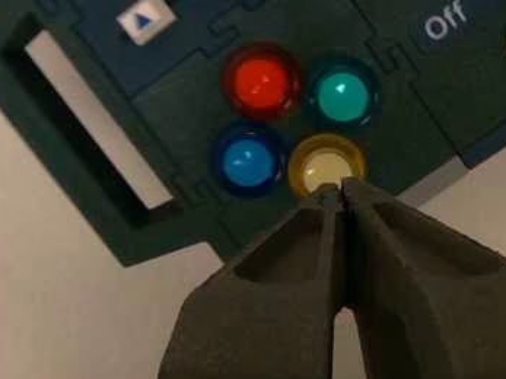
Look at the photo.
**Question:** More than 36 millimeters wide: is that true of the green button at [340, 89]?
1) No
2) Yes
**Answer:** 1) No

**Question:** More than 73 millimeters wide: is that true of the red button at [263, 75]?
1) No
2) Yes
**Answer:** 1) No

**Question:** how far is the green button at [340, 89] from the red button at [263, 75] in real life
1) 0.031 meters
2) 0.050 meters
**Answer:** 1) 0.031 meters

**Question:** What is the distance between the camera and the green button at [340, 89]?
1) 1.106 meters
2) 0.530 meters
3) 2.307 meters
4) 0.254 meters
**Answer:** 4) 0.254 meters

